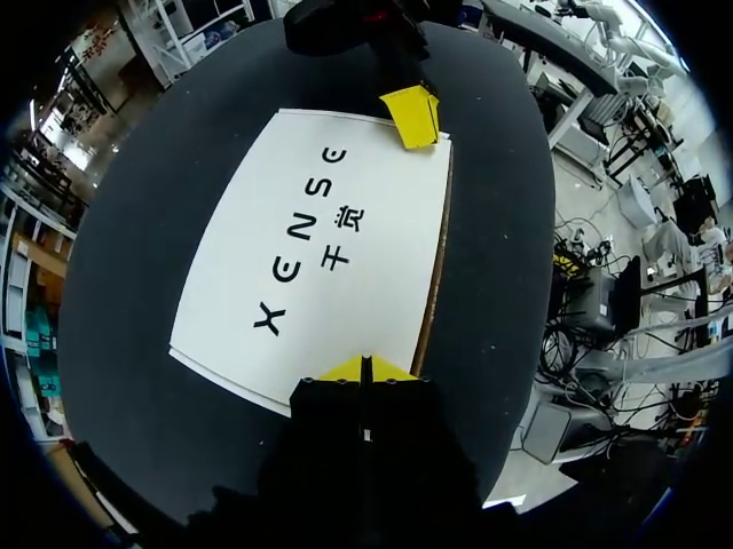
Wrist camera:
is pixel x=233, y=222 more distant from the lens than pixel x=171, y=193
no
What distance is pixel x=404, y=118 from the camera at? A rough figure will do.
about 5 inches
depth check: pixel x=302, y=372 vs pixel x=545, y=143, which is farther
pixel x=545, y=143
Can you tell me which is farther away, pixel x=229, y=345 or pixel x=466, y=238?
pixel x=466, y=238
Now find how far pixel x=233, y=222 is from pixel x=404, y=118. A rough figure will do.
about 5 inches
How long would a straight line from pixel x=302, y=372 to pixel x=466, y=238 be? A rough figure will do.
about 6 inches
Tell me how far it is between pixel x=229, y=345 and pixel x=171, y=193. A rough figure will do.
about 8 inches
